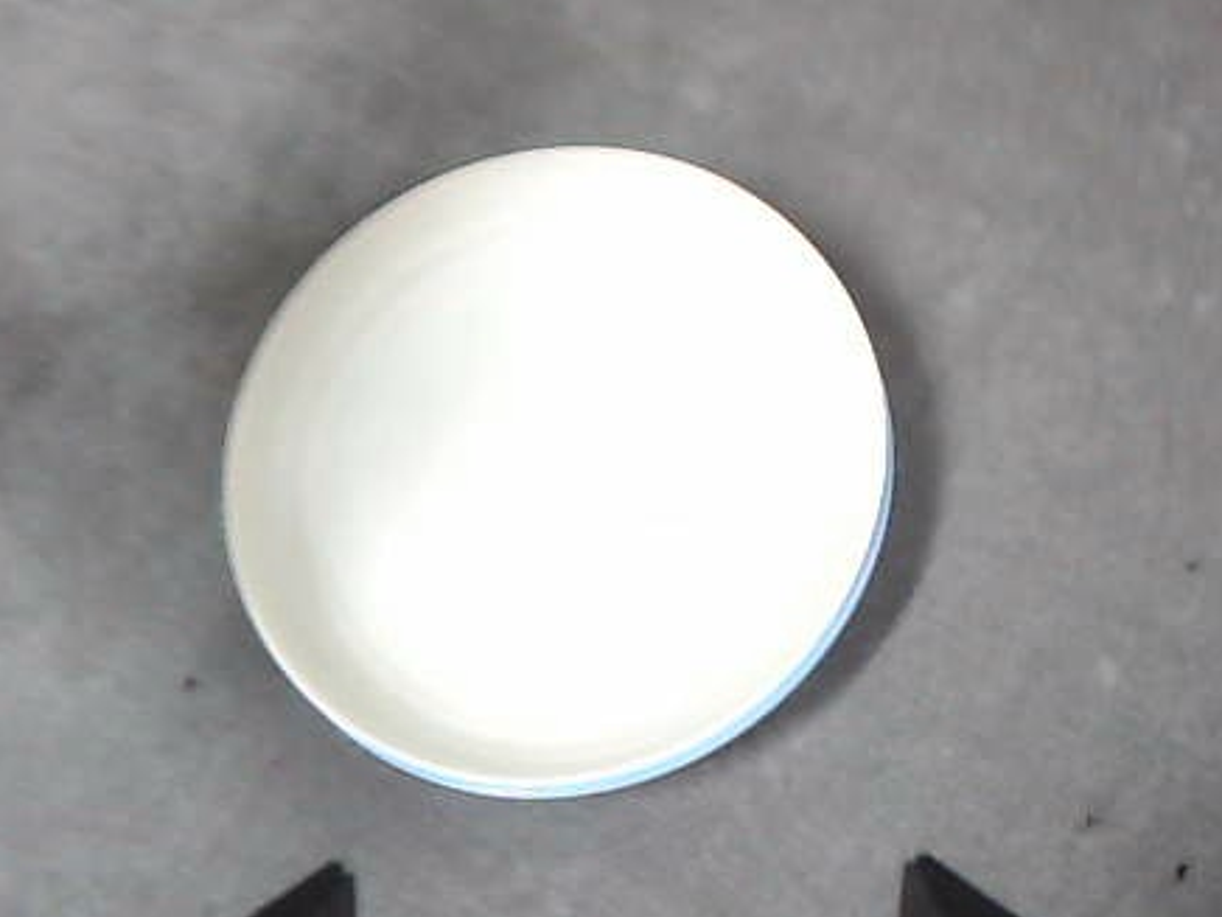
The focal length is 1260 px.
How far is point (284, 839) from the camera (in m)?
0.390
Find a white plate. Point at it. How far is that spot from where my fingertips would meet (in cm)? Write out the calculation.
Where the fingertips would meet: pixel (632, 902), depth ≈ 12.3 cm
White plate: pixel (559, 441), depth ≈ 40.9 cm
Ahead = object depth - fingertip depth = 40.9 - 12.3 = 28.6 cm
Right of the fingertips ≈ -2.1 cm
Down from the fingertips ≈ -8.1 cm
Total distance = √(ahead² + right² + down²) = √(28.6² + (-2.1)² + (-8.1)²) = 29.8 cm
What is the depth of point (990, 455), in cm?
38.0
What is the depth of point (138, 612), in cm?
43.0
